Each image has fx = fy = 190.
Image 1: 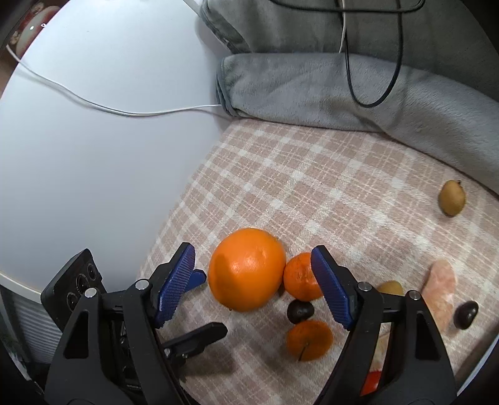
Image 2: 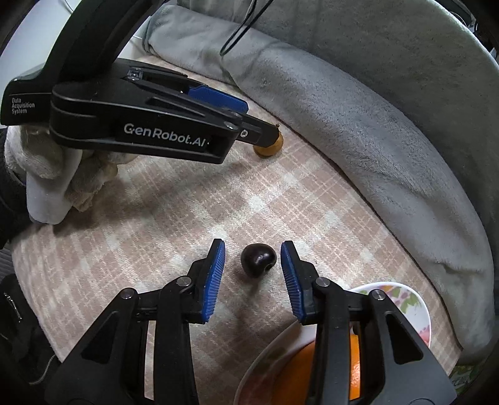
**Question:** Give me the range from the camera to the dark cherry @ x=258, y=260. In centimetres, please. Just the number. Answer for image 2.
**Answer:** 12.0

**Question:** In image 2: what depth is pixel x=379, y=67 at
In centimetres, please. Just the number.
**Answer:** 11.6

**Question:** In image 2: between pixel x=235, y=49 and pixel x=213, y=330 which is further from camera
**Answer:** pixel x=235, y=49

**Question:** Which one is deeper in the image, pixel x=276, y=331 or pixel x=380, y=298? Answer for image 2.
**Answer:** pixel x=276, y=331

